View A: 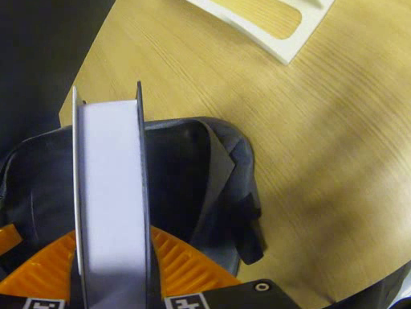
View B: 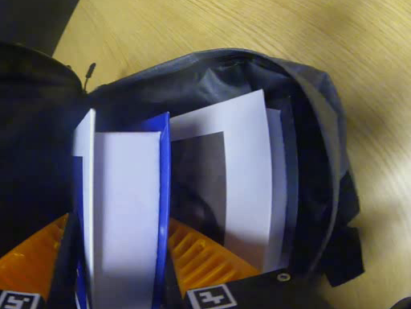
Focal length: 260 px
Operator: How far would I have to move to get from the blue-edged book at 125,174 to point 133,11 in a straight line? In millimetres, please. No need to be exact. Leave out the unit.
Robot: 317
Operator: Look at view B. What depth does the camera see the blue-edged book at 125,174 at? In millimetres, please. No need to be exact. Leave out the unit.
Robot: 105
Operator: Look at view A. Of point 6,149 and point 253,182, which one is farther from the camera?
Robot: point 6,149
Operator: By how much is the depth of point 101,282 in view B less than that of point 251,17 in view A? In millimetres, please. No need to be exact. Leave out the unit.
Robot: 184
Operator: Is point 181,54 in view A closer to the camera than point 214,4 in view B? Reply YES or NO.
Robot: NO
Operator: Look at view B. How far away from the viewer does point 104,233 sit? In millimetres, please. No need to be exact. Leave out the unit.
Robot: 100
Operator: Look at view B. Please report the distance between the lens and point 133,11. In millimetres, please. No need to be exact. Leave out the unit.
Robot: 305
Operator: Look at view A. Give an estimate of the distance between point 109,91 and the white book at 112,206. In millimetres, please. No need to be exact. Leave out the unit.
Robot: 473
